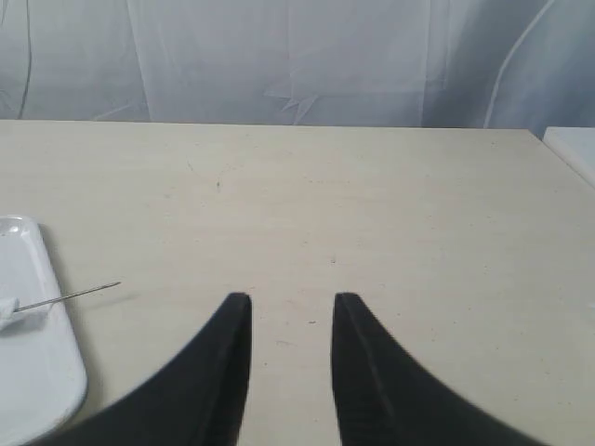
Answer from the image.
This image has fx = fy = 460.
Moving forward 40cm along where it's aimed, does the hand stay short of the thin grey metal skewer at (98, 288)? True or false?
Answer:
false
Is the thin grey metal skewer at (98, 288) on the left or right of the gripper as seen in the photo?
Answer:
left
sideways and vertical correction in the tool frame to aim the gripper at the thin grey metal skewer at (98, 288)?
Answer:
left: 0.162m and down: 0.129m
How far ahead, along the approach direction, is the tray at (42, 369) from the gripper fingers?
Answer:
around 0.158m
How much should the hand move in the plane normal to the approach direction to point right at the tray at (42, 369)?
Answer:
left: 0.172m and down: 0.145m
